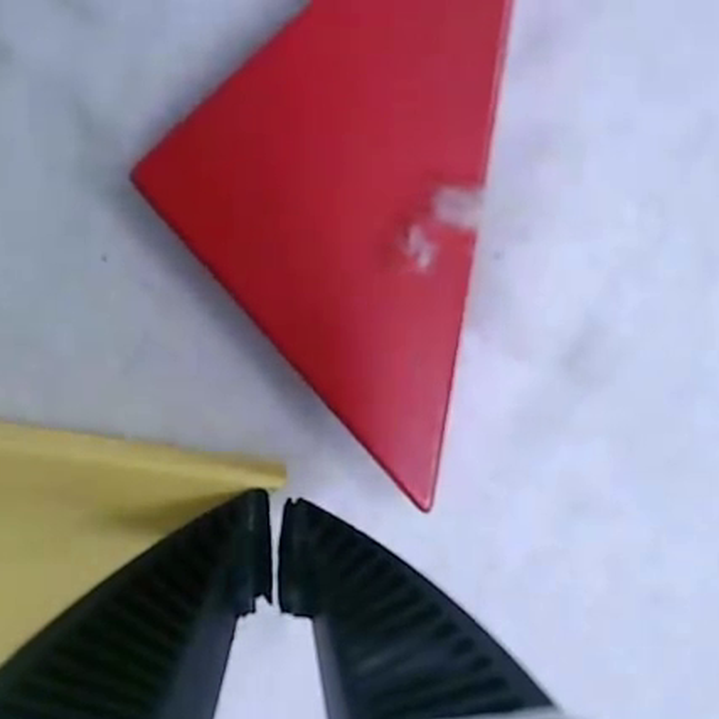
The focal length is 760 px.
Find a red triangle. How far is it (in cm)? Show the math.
Position in the image: (303, 184)
Edge pixels: (156, 207), (472, 255)
Span in the image = sqrt((472 - 156)**2 + (255 - 207)**2) = 320 px
Physical span ~ 4.3 cm
Distance from the camera = focal length * physical span / span in the image = 760 * 4.3 / 320 = 10.2 cm
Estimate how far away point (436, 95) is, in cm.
9.7
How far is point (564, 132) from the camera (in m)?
0.107
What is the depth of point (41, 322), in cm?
11.2
